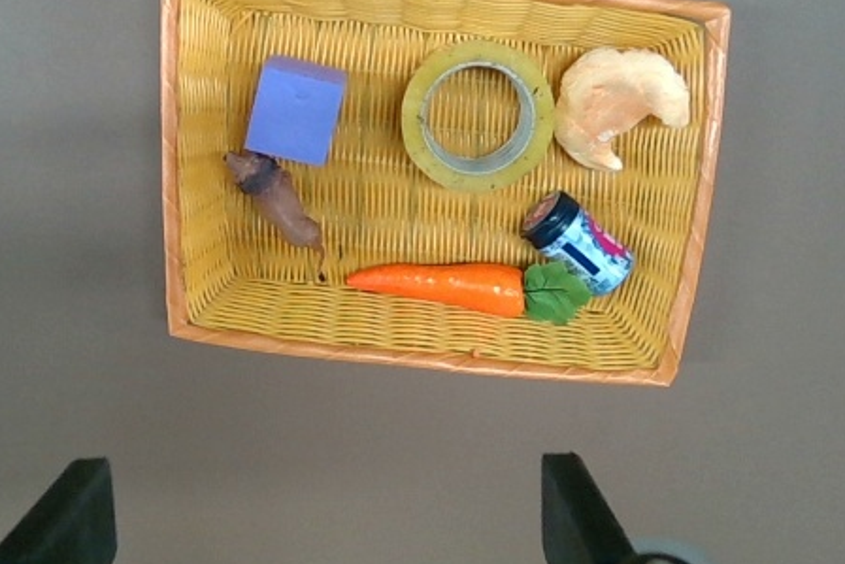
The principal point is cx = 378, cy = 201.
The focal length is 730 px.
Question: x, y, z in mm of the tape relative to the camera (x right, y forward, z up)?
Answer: [81, 515, 22]

